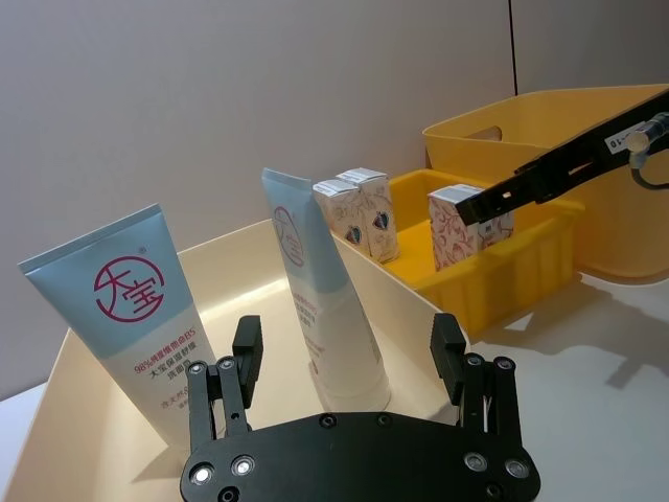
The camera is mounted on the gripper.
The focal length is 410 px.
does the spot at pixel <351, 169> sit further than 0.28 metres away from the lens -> Yes
